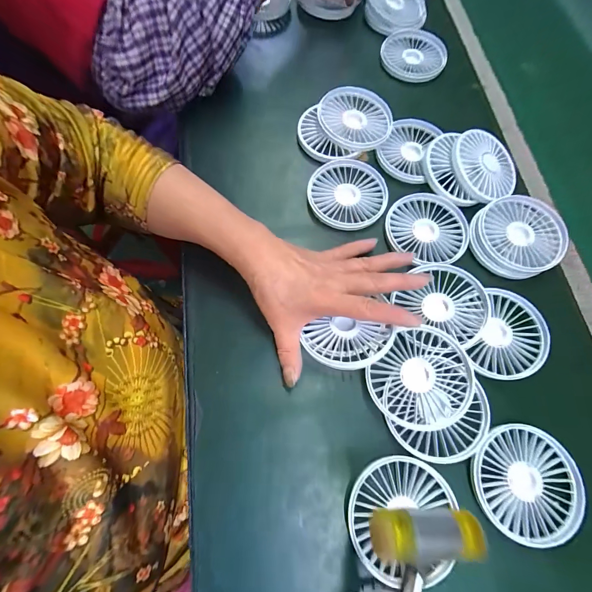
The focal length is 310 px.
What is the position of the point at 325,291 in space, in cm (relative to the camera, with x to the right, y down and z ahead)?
(2.5, -0.4, 26.9)

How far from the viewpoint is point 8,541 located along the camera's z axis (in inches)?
5.58

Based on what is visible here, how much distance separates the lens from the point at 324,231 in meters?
0.349

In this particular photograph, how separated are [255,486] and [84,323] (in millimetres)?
188

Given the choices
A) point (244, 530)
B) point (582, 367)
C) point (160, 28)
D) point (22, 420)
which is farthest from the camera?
point (582, 367)

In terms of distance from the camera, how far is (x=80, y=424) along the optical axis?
0.578 feet

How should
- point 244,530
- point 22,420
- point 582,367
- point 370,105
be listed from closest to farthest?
point 22,420 < point 244,530 < point 370,105 < point 582,367

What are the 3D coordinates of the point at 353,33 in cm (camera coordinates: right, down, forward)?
(8.6, -39.5, 47.0)

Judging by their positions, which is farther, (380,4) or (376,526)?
(380,4)

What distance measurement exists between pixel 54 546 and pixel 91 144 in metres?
0.274

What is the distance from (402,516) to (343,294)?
0.161m

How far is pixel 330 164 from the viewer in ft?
1.207

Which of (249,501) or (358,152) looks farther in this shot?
(358,152)

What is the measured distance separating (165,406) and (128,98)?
0.315 metres

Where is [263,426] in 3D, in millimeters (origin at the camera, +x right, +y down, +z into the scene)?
(-29, 119, 283)

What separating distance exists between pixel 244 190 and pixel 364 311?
0.210 m

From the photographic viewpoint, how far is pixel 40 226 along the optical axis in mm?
188

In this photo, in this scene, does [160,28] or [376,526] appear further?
[160,28]

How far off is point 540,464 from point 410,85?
476mm

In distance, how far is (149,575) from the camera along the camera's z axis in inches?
7.77

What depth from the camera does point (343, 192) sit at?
1.179ft

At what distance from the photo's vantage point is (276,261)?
265 mm

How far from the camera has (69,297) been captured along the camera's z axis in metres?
0.182
